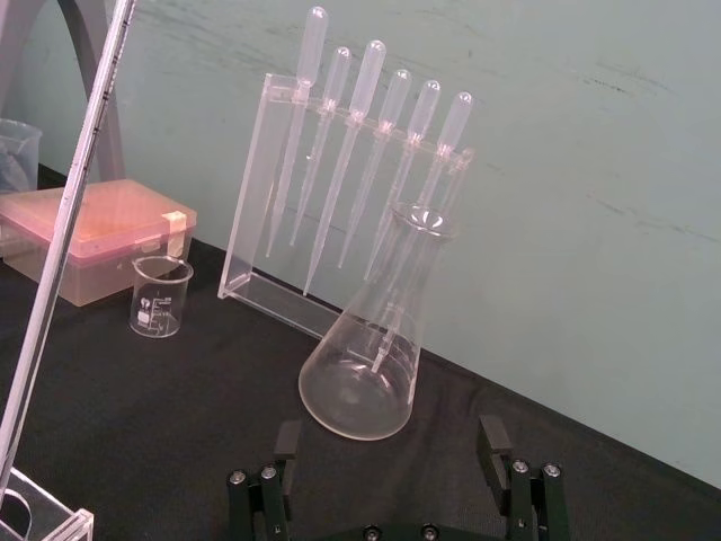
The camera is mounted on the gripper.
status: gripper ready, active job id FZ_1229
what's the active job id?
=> the active job id is FZ_1229.
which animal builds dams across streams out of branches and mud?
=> the beaver
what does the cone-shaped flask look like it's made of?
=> it looks like it's made of clear glass.
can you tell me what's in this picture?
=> some lab gear sits on a dark surface by a pale greenish wall, including a flask, a small beaker, a rack of droppers and a plastic box, with a gripper's jaws at the bottom.
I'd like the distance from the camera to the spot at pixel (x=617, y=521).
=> 31.2 cm
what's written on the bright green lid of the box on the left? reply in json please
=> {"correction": "the lid of the box on the left is pinkish-orange, not bright green, and no writing can be made out on it"}
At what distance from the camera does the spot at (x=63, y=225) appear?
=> 14.8 cm
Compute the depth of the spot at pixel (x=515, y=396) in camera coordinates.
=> 40.5 cm
